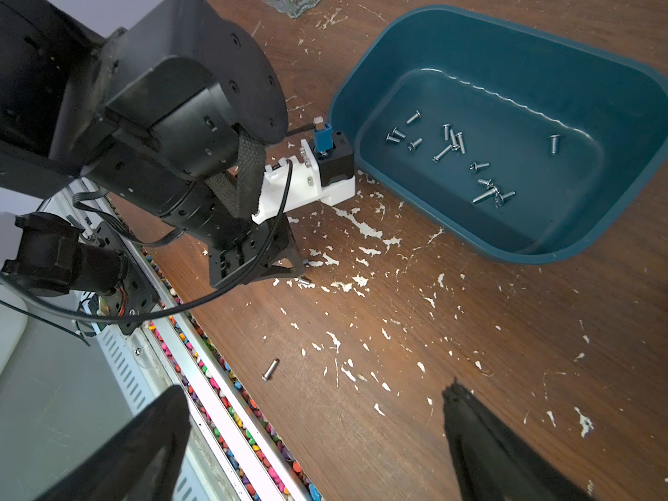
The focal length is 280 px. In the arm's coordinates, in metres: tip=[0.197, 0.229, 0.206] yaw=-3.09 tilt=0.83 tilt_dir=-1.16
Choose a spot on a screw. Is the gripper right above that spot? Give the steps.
Screw: pixel (492, 192)
Where the gripper would land: (388, 360)
Error right in the image ≈ 0.110 m
Error up in the image ≈ 0.146 m
Image right, in the arm's axes = (cos(yaw), sin(yaw)) = (cos(-3.09), sin(-3.09)) = (-0.999, -0.052)
Image up, in the arm's axes = (-sin(yaw), cos(yaw)) = (0.052, -0.999)
Move = error right · image right + error up · image up = 0.110 · (-0.999, -0.052) + 0.146 · (0.052, -0.999) = (-0.102, -0.152) m
Goal = tip + move = (0.197, 0.229) + (-0.102, -0.152) = (0.095, 0.077) m
Length of the move = √((-0.102)² + (-0.152)²) = 0.183 m
Lined up (within 0.02 m)? 0.183 ≥ 0.02, so no
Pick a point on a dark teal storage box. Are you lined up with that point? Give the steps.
Dark teal storage box: pixel (517, 86)
Where the gripper would land: (388, 360)
Error right in the image ≈ 0.142 m
Error up in the image ≈ 0.238 m
Image right, in the arm's axes = (cos(yaw), sin(yaw)) = (cos(-3.09), sin(-3.09)) = (-0.999, -0.052)
Image up, in the arm's axes = (-sin(yaw), cos(yaw)) = (0.052, -0.999)
Move = error right · image right + error up · image up = 0.142 · (-0.999, -0.052) + 0.238 · (0.052, -0.999) = (-0.129, -0.245) m
Goal = tip + move = (0.197, 0.229) + (-0.129, -0.245) = (0.068, -0.016) m
Length of the move = √((-0.129)² + (-0.245)²) = 0.277 m
Lined up (within 0.02 m)? 0.277 ≥ 0.02, so no
